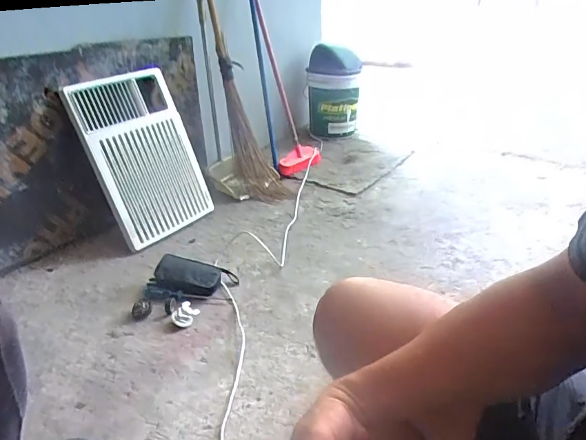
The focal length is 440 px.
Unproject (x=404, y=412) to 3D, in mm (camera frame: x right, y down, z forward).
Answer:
(113, 194, 442)

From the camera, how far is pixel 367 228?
1.618 metres

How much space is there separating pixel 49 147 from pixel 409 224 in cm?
126.3

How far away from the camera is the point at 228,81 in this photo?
5.716 ft

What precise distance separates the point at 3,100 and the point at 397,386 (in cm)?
130.5

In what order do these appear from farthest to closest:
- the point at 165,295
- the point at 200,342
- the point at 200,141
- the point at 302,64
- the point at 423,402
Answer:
the point at 302,64 > the point at 200,141 > the point at 165,295 > the point at 200,342 > the point at 423,402

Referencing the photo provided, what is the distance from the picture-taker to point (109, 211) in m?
1.453

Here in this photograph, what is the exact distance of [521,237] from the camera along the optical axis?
158.0cm

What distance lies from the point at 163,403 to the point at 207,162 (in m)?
1.128

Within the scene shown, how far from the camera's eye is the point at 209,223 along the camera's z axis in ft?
5.401

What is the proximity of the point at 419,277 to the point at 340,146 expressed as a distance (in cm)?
119.8

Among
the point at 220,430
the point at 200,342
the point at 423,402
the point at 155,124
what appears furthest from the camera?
the point at 155,124

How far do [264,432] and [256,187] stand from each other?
1177 millimetres

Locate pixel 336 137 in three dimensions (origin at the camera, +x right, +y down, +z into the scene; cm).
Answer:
(24.0, -45.9, 243.7)

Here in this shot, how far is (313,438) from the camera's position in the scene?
15.35 inches

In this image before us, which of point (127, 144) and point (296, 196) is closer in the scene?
point (127, 144)

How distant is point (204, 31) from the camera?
1.609m

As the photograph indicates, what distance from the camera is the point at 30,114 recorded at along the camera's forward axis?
1285 mm

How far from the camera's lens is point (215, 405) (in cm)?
96.2

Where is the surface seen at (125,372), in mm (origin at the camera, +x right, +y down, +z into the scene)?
(-401, 366, 1048)

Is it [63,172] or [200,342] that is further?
[63,172]

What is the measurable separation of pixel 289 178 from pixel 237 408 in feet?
4.222
